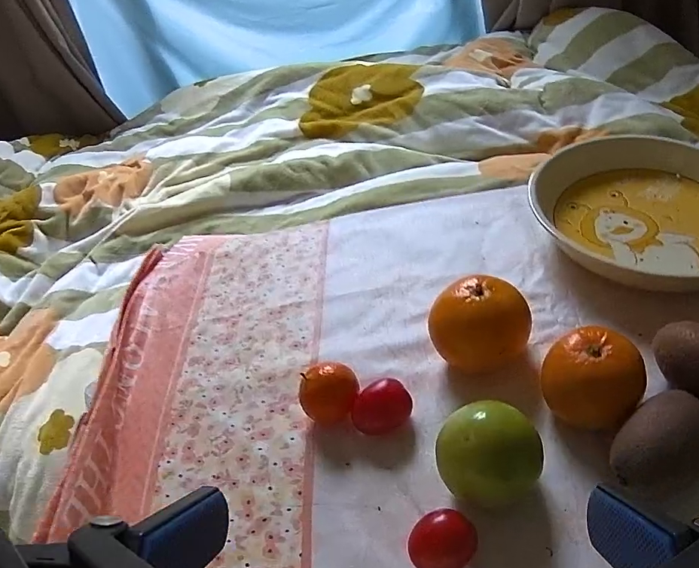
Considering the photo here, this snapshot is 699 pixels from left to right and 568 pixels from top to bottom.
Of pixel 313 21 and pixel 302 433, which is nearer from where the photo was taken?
pixel 302 433

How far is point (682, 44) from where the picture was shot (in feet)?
4.127

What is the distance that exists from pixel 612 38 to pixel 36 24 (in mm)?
1470

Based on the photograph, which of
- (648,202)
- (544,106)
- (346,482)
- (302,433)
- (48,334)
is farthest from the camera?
(544,106)

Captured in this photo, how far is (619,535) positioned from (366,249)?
1.199ft

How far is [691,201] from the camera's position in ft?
1.312

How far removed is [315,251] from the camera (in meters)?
0.471

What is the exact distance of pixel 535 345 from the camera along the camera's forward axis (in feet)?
1.106

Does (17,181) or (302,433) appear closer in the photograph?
(302,433)

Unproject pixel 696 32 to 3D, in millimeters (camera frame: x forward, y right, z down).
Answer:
(1217, 912, -733)

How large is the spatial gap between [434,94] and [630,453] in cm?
84.9

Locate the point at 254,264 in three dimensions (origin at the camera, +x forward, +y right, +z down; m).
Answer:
(0.479, -0.081, -0.017)

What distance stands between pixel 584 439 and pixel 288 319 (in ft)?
0.744

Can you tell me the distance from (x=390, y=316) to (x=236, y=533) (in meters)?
0.180

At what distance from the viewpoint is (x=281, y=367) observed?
0.378m

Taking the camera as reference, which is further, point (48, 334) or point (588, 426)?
point (48, 334)

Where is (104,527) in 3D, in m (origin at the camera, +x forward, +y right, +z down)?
(0.093, -0.048, 0.044)

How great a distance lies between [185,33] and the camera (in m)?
1.517

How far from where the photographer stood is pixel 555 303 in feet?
1.183

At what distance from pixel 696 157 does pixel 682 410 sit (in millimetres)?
282

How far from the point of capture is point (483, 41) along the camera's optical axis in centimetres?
125.2

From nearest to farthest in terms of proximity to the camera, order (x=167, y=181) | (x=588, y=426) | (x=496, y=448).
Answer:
(x=496, y=448) < (x=588, y=426) < (x=167, y=181)

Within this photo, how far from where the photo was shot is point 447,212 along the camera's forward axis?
470mm
